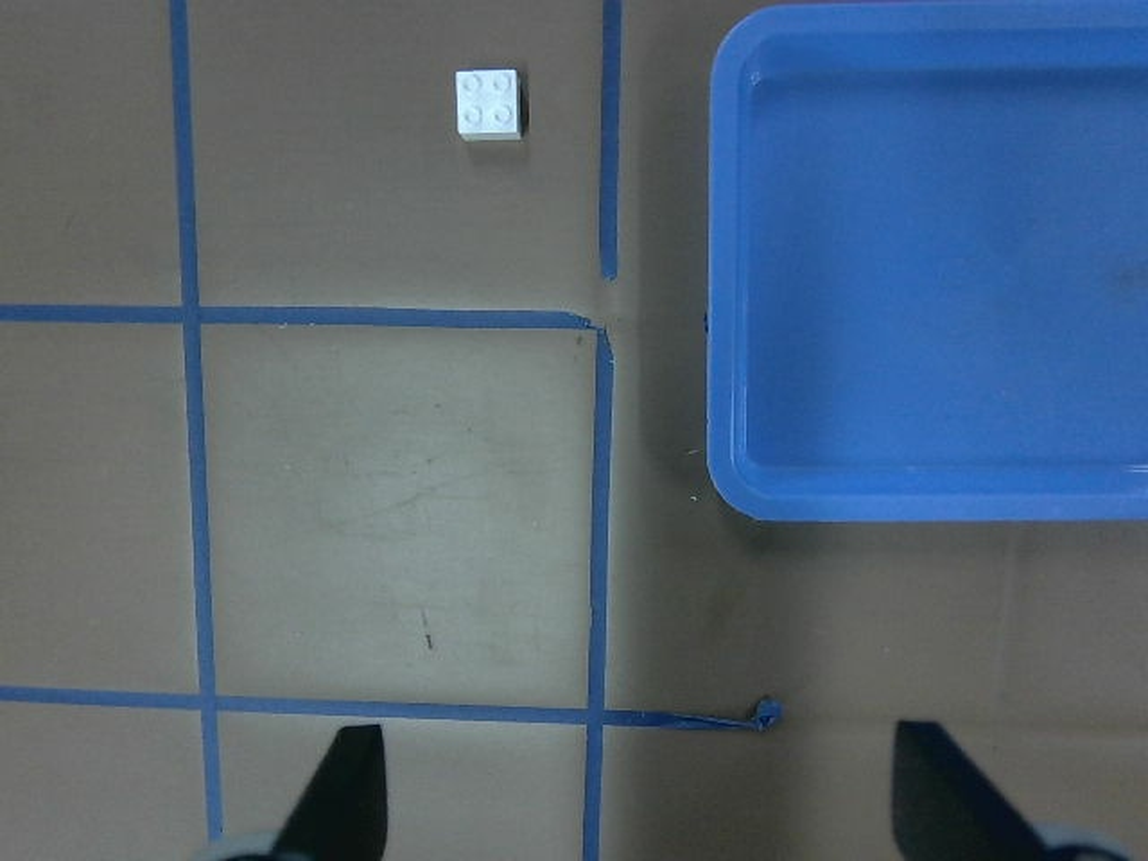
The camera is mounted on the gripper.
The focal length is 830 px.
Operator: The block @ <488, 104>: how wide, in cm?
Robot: 3.8
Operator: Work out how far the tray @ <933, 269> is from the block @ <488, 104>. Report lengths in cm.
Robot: 26.0
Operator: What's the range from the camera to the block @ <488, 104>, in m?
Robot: 0.448
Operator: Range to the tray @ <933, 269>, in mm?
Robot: 458
